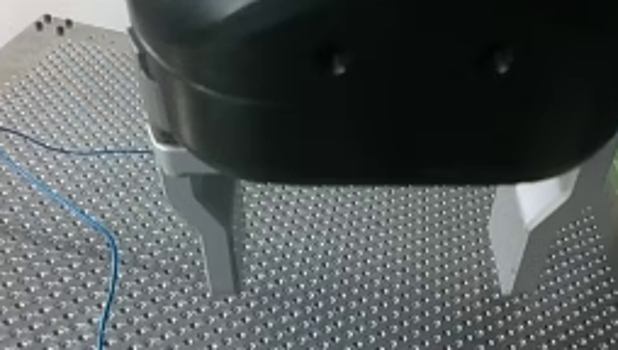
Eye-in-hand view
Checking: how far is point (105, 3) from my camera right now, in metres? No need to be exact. 1.57 metres.
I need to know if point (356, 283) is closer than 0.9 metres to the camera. Yes.
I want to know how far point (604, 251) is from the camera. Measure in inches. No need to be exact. 32 inches.
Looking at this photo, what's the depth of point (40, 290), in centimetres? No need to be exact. 62 centimetres.
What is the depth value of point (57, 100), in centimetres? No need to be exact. 89 centimetres.
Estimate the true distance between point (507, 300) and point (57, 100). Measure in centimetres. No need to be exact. 56 centimetres.
